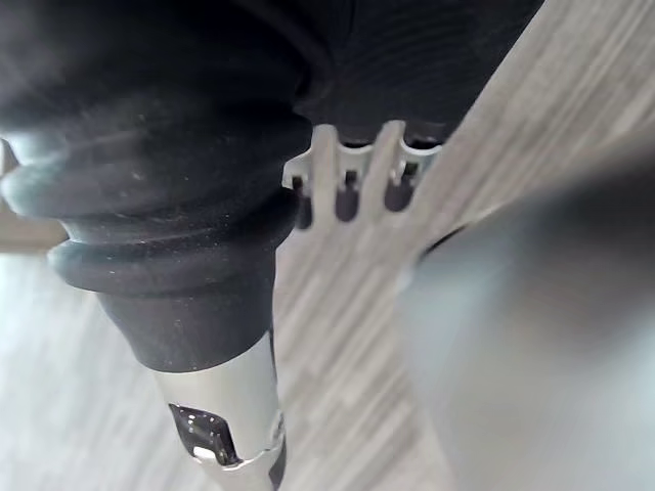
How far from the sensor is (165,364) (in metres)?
0.068

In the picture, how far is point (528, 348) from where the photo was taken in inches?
4.76

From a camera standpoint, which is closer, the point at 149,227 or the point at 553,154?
the point at 149,227

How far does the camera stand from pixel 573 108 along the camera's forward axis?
419 mm

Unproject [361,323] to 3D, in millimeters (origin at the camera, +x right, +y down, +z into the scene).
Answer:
(80, 127, 584)

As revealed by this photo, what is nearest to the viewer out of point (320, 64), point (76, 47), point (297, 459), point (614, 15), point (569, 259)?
point (76, 47)

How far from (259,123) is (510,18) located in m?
0.063

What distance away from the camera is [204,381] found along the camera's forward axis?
0.070 m

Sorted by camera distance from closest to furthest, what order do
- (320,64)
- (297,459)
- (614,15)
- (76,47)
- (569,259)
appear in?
(76,47) < (320,64) < (569,259) < (614,15) < (297,459)

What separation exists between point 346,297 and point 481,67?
534mm

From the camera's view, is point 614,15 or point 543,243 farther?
point 614,15

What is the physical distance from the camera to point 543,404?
0.115 meters

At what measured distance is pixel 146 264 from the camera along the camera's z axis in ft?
0.181

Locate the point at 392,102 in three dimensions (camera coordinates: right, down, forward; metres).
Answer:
(0.021, -0.046, 0.091)

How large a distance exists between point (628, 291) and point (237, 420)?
0.132 m

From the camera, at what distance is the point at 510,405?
124mm

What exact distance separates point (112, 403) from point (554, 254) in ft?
4.331

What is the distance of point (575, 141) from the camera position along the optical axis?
41.9 cm

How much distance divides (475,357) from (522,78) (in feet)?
1.611

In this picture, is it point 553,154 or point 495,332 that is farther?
point 553,154

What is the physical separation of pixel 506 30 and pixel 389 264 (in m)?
0.493

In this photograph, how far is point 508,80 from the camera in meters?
0.455

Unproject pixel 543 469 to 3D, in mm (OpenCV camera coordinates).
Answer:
(83, 79, 113)
